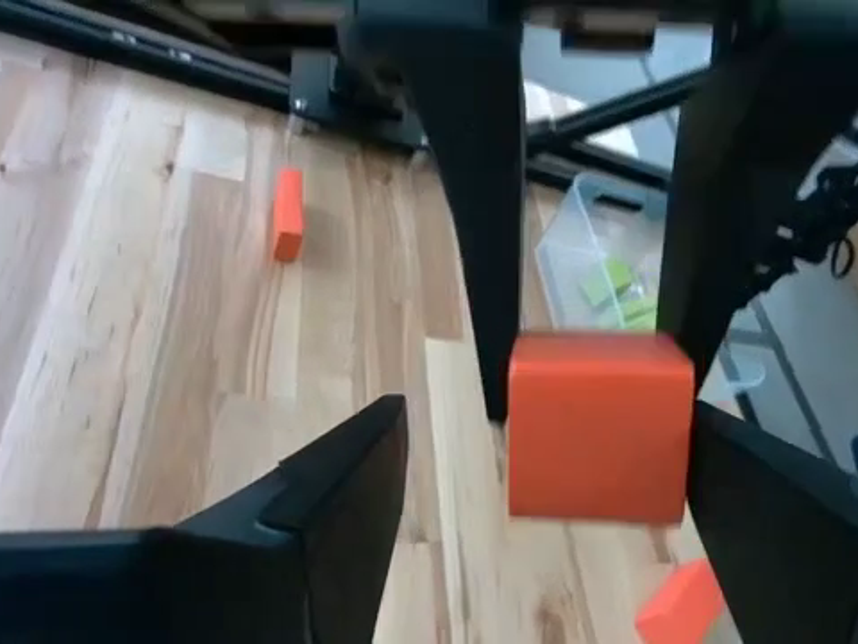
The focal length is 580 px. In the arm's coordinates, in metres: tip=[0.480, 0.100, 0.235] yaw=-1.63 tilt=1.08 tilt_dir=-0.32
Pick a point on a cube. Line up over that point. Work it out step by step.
Cube: pixel (601, 421)
Spot straight below the gripper: (559, 427)
Gap right in the image ≈ 0.000 m
Gap up in the image ≈ -0.005 m
Image right, in the arm's axes = (cos(yaw), sin(yaw)) = (cos(-1.63), sin(-1.63)) = (-0.059, -0.998)
Image up, in the arm's axes = (-sin(yaw), cos(yaw)) = (0.998, -0.059)
Move = gap right × image right + gap up × image up = 0.000 × (-0.059, -0.998) + (-0.005) × (0.998, -0.059) = (-0.005, 0.000) m
New position = tip + move = (0.480, 0.100) + (-0.005, 0.000) = (0.475, 0.100) m
Length of the move = √((-0.005)² + 0.000²) = 0.005 m
Lined up already (within 0.02 m)? 0.005 < 0.02, so yes
